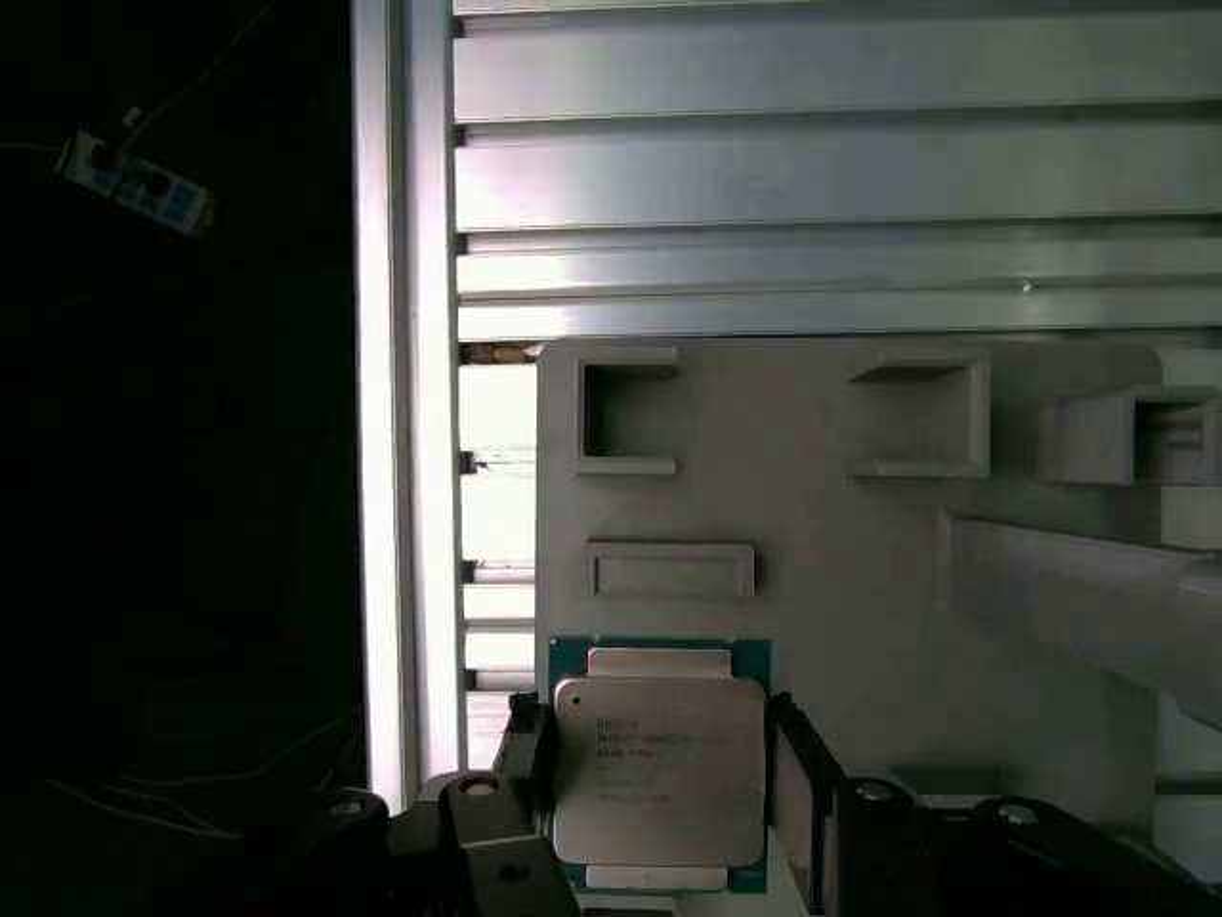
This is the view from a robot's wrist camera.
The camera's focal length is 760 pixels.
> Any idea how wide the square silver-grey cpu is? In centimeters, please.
About 4.1 centimeters
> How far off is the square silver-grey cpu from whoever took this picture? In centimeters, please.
About 15.0 centimeters
